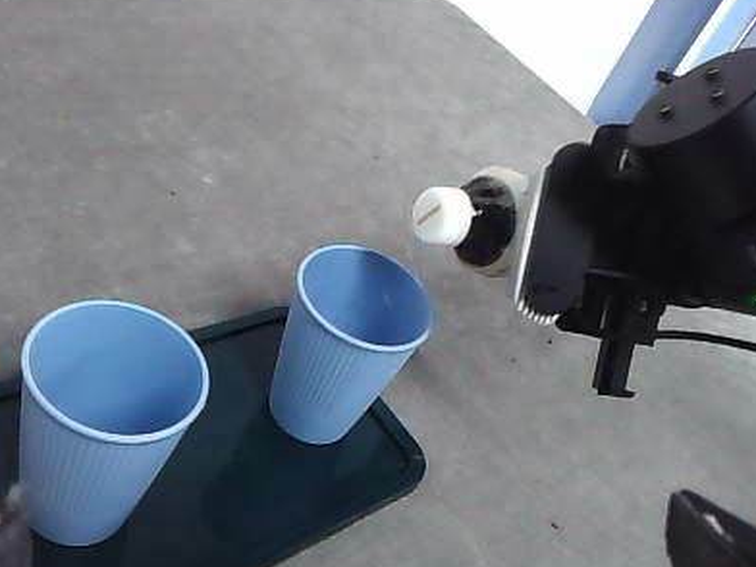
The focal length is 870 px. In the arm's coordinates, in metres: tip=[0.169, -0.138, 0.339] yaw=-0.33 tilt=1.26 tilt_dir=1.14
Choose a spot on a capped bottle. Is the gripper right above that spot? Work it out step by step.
Capped bottle: pixel (450, 215)
Going straight down, the gripper lands: below the picture
Offset right in the picture ≈ 0.089 m
Offset up in the picture ≈ 0.292 m
Picture right, in the arm's axes = (cos(yaw), sin(yaw)) = (cos(-0.33), sin(-0.33)) = (0.946, -0.324)
Picture up, in the arm's axes = (-sin(yaw), cos(yaw)) = (0.324, 0.946)
Move = offset right * picture right + offset up * picture up = 0.089 * (0.946, -0.324) + 0.292 * (0.324, 0.946) = (0.179, 0.247) m
Goal = tip + move = (0.169, -0.138) + (0.179, 0.247) = (0.348, 0.109) m
Distance to move = sqrt(0.179^2 + 0.247^2) = 0.305 m
Lined up (within 0.02 m)? 0.305 >= 0.02, so no
